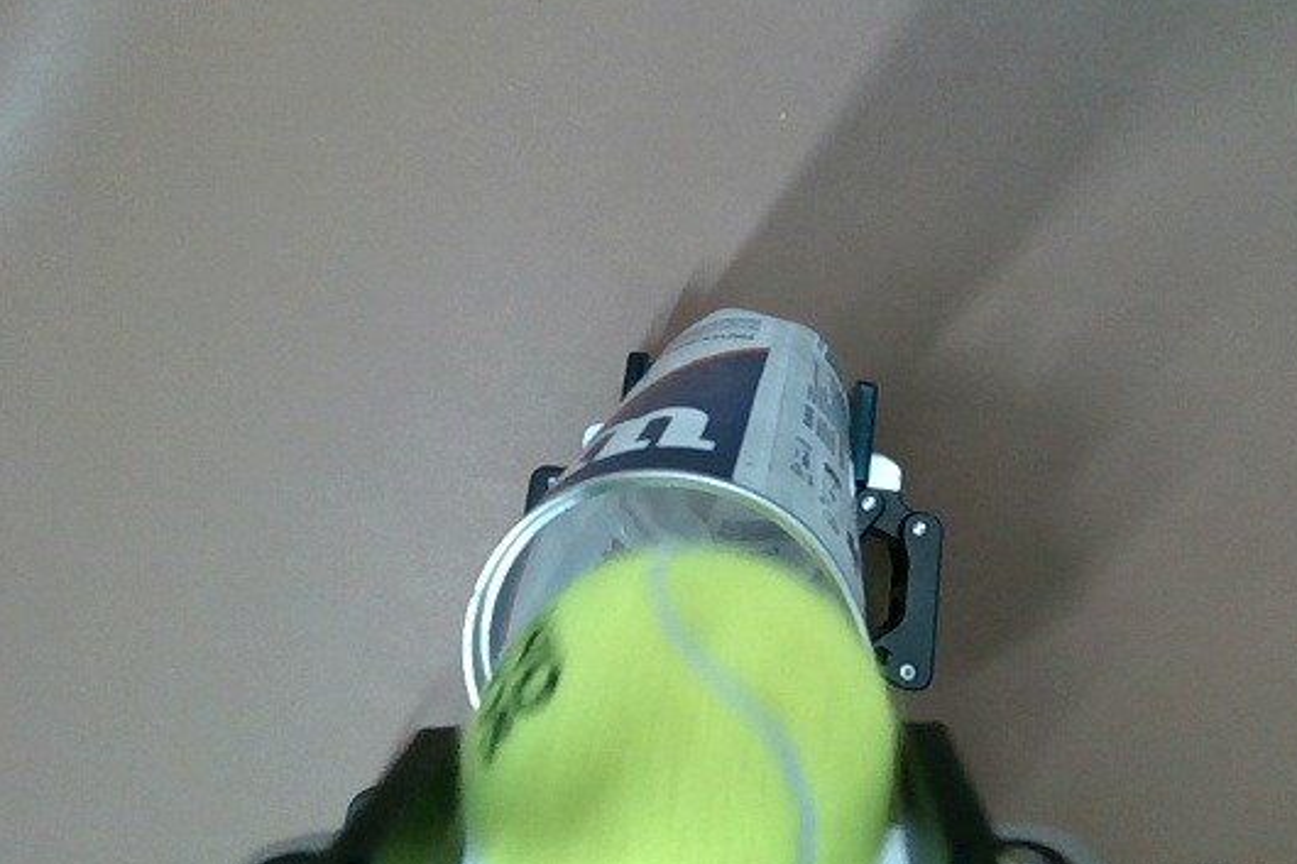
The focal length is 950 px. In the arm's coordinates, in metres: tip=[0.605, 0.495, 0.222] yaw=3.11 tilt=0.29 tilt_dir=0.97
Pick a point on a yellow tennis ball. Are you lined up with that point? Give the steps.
Yellow tennis ball: at (683, 762)
Spot straight below the gripper: (682, 757)
Error right in the picture ≈ 0.007 m
Error up in the picture ≈ 0.024 m
Picture right, in the arm's axes = (cos(yaw), sin(yaw)) = (cos(3.11), sin(3.11)) = (-1.000, 0.032)
Picture up, in the arm's axes = (-sin(yaw), cos(yaw)) = (-0.032, -1.000)
Move = error right × picture right + error up × picture up = 0.007 × (-1.000, 0.032) + 0.024 × (-0.032, -1.000) = (-0.008, -0.024) m
New position = tip + move = (0.605, 0.495) + (-0.008, -0.024) = (0.597, 0.471) m
Distance to move = √((-0.008)² + (-0.024)²) = 0.025 m
Lined up (within 0.02 m)? 0.025 ≥ 0.02, so no
